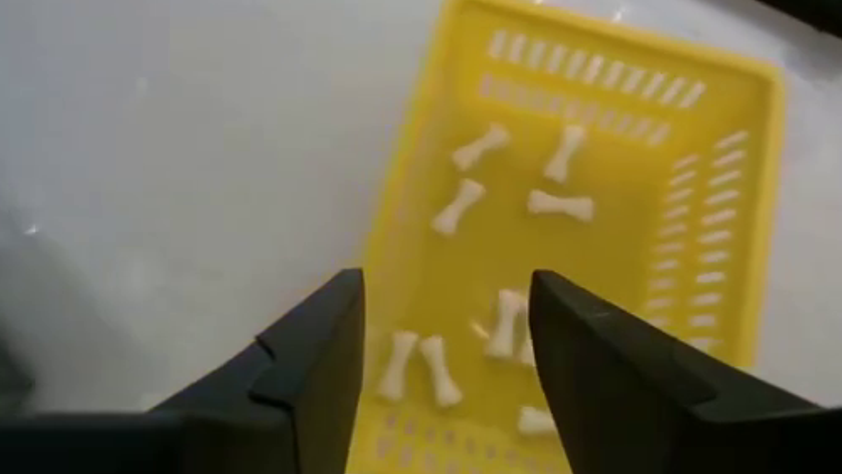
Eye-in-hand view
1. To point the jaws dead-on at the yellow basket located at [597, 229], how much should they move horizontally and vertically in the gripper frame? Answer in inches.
right by 2.5 inches / down by 1.1 inches
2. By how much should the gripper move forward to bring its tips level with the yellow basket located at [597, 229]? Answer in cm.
approximately 10.1 centimetres
